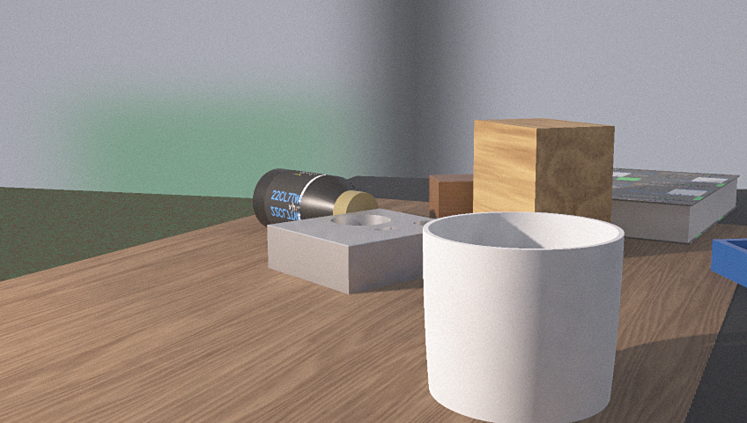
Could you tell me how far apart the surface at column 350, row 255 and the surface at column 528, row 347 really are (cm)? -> 18.2 cm
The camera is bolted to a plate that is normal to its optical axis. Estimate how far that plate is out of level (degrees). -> 80 degrees
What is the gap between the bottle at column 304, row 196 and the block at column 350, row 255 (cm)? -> 0.3 cm
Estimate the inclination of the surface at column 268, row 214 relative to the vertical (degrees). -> 18 degrees
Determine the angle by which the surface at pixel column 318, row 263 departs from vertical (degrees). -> 0 degrees
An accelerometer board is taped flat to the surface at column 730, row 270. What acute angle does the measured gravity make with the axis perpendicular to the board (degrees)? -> 90 degrees
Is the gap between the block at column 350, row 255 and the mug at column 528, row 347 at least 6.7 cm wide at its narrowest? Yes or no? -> yes
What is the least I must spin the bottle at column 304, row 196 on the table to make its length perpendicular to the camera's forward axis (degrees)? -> 47 degrees
